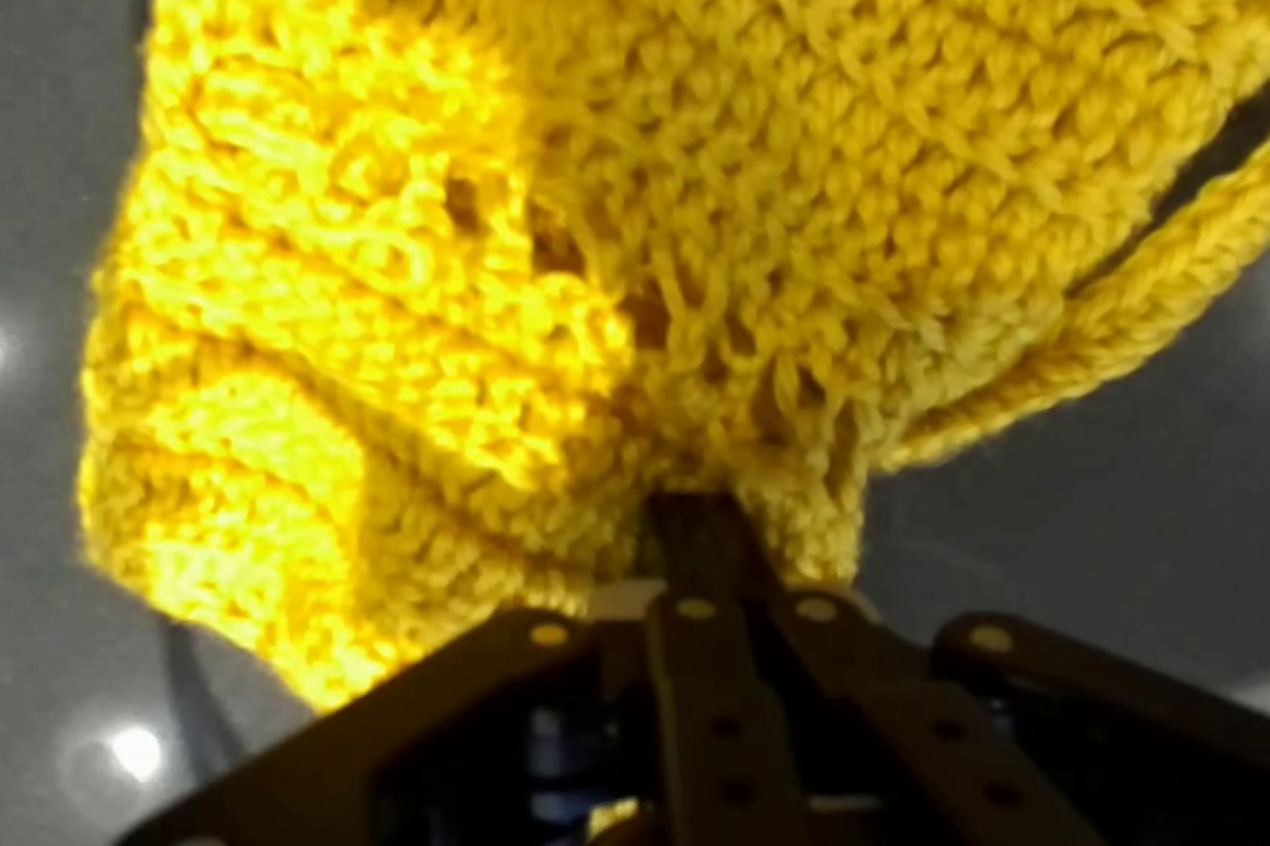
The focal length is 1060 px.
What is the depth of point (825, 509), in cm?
15.3
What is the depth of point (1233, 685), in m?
0.179
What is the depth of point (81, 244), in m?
0.209
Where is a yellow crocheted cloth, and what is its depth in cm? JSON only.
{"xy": [614, 216], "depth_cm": 15.4}
